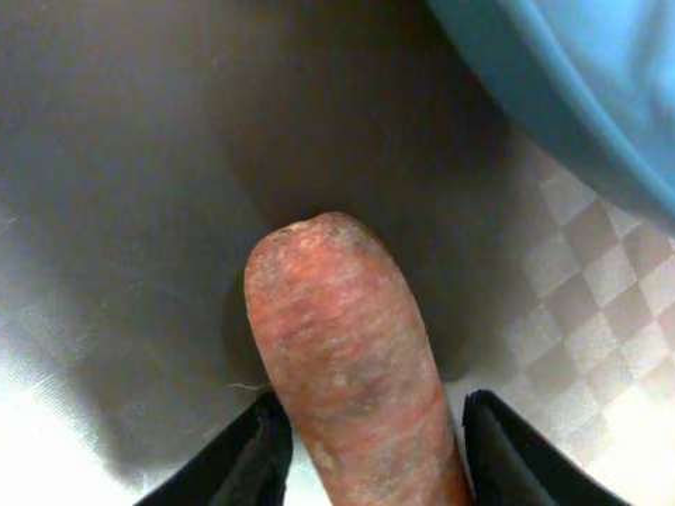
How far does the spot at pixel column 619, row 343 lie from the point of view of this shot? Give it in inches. 4.3
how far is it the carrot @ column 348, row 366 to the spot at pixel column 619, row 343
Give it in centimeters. 7.7
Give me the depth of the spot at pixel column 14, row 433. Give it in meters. 0.089
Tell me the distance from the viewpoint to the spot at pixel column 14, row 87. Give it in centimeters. 7.8
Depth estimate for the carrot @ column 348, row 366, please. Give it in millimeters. 79
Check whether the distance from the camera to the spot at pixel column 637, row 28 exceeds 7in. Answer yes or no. No
